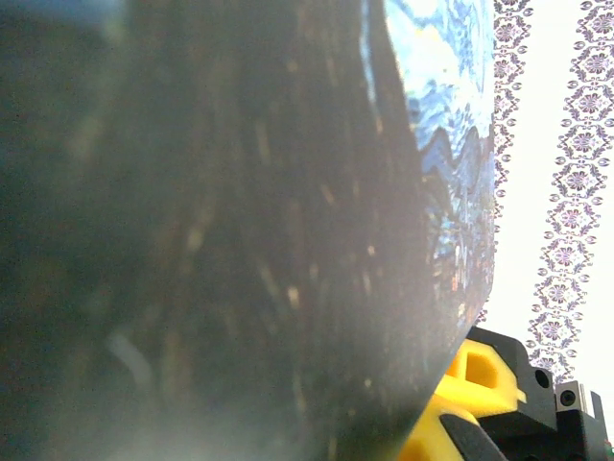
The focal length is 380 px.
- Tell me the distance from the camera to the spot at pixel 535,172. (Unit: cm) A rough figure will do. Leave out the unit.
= 61
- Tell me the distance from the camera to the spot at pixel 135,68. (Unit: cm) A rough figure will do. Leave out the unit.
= 4
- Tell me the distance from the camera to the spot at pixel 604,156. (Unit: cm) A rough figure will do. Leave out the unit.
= 57
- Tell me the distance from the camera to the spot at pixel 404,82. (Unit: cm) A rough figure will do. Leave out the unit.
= 6
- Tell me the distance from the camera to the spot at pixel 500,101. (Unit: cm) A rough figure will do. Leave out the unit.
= 63
